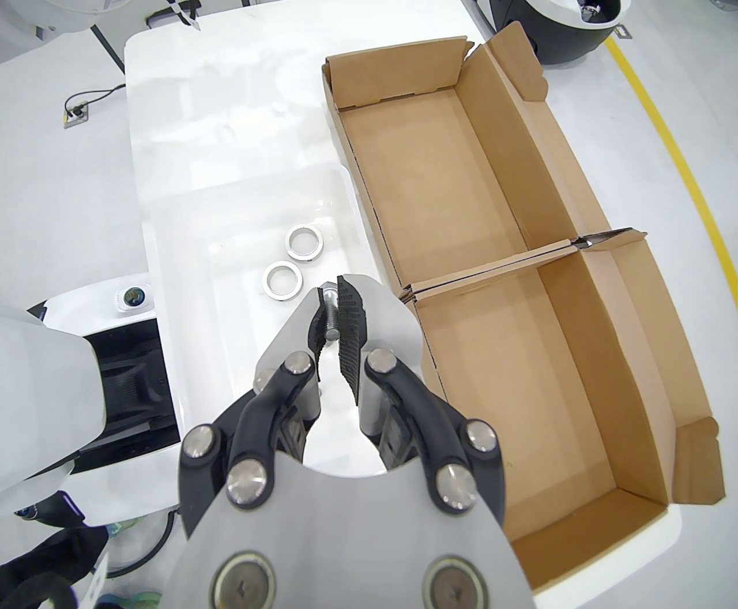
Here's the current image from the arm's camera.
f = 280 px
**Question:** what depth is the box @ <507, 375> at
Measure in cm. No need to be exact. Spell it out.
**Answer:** Thirty-four centimetres.

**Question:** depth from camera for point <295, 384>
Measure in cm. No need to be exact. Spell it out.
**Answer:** Eight centimetres.

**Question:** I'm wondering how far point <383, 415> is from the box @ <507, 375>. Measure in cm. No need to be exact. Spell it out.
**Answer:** Thirty-two centimetres.

